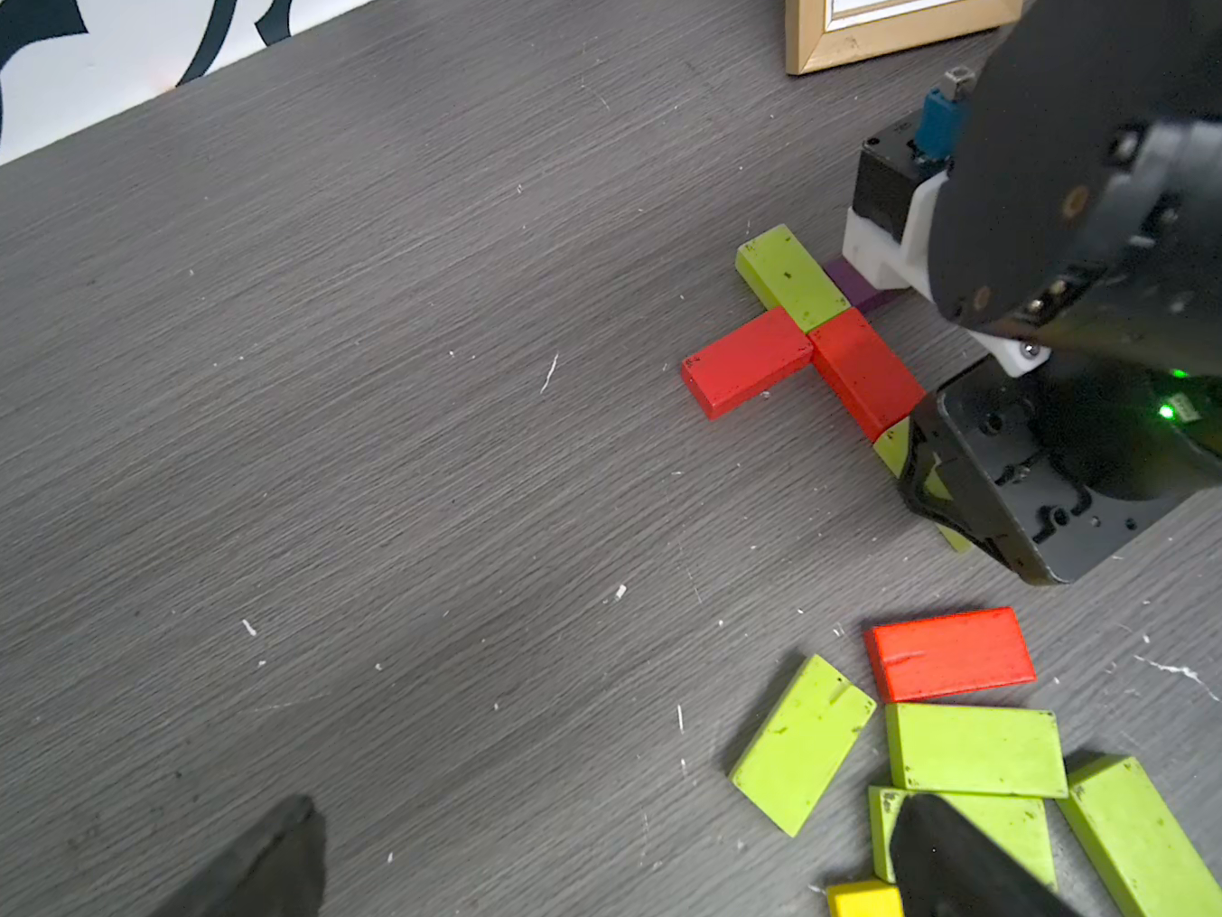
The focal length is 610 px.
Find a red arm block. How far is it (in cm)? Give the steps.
Pixel: (874, 386)
Opposite edges: (835, 392), (890, 350)
Apparent size = sqrt((890 - 835)^2 + (392 - 350)^2) = 69 px
Actual size ≈ 3.2 cm
Distance = focal length * actual size / apparent size = 610 * 3.2 / 69 = 28.3 cm
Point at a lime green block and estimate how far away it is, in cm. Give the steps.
Pixel: (1181, 916)
Opposite edges: (1110, 891), (1189, 841)
Apparent size = sqrt((1189 - 1110)^2 + (891 - 841)^2) = 93 px
Actual size ≈ 3.3 cm
Distance = focal length * actual size / apparent size = 610 * 3.3 / 93 = 21.6 cm
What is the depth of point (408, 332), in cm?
34.0
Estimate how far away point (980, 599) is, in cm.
26.7
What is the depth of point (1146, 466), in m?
0.16
